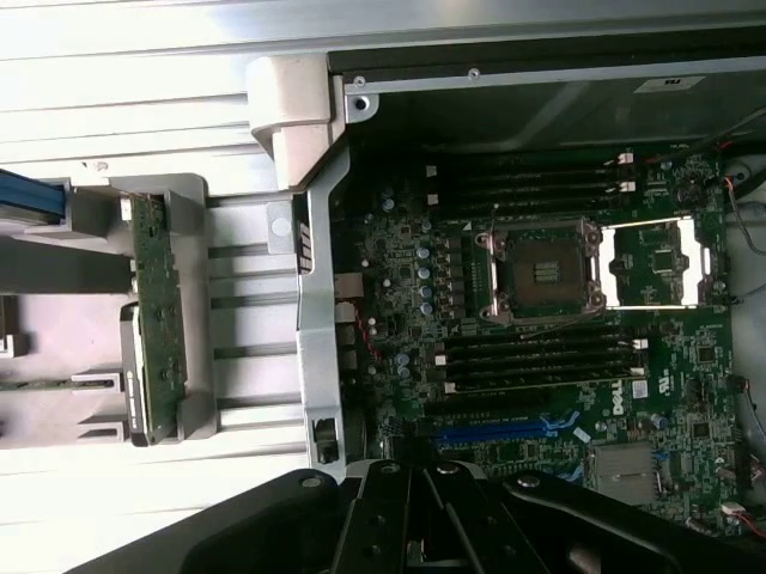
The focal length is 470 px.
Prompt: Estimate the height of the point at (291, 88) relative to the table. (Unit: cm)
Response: It's 16.7 cm up.

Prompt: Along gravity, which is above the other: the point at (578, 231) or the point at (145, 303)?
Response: The point at (145, 303) is higher.

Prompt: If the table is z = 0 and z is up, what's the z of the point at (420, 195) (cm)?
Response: It's 1.9 cm up.

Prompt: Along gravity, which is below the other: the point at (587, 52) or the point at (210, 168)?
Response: The point at (210, 168) is lower.

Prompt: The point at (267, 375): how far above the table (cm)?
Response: It's 0.0 cm up.

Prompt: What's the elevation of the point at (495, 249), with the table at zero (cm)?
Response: Its height is 2.0 cm.

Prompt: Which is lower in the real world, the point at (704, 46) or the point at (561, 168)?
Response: It's the point at (561, 168).

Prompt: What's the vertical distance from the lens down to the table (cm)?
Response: The camera is at 36.9 cm.

